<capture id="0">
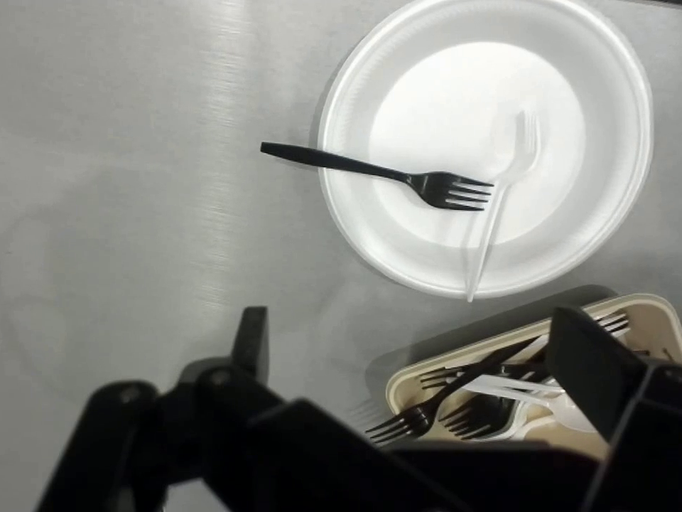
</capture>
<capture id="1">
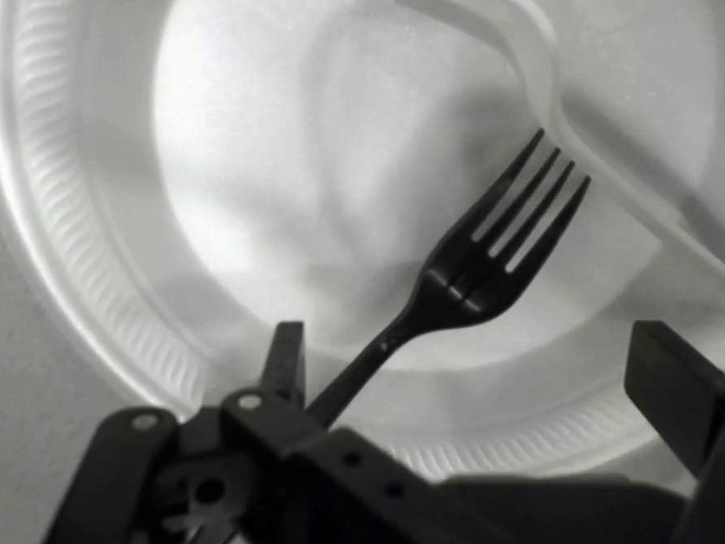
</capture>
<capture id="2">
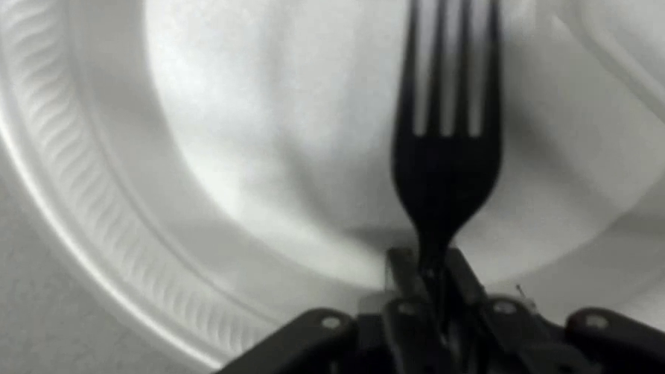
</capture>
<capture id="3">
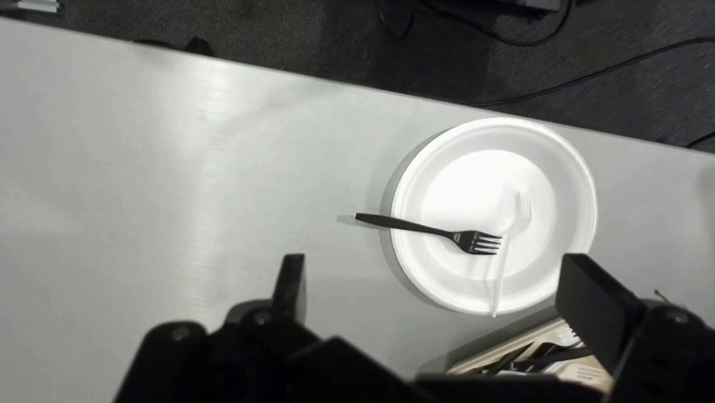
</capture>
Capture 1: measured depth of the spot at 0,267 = 18.7 cm
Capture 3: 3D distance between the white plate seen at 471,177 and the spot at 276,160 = 22.0 cm
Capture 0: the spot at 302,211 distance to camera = 43.7 cm
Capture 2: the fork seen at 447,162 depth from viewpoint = 15.4 cm
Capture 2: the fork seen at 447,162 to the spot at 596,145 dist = 4.5 cm
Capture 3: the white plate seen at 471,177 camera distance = 53.6 cm
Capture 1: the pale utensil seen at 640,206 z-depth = 18.1 cm
